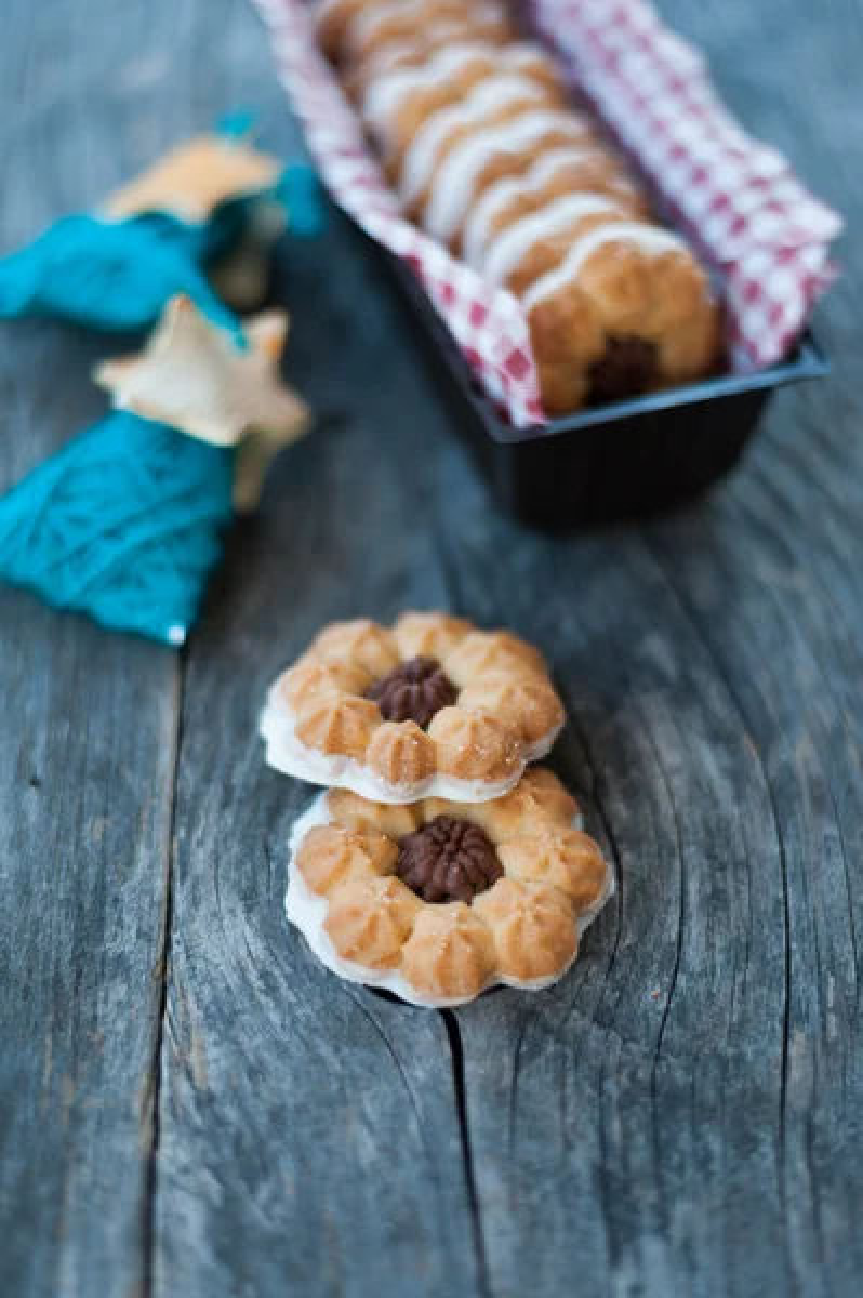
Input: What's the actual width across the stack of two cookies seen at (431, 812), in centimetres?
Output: The stack of two cookies seen at (431, 812): about 5.5 centimetres.
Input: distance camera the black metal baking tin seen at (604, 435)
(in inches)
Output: That's 16.7 inches.
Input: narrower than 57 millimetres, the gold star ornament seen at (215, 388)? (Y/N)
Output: Y
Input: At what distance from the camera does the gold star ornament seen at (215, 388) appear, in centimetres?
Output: The depth is 44.1 centimetres.
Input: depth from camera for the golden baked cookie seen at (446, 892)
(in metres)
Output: The camera is 0.374 metres from the golden baked cookie seen at (446, 892).
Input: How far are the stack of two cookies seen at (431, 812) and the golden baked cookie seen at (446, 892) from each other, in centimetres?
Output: About 1.9 centimetres, straight-line.
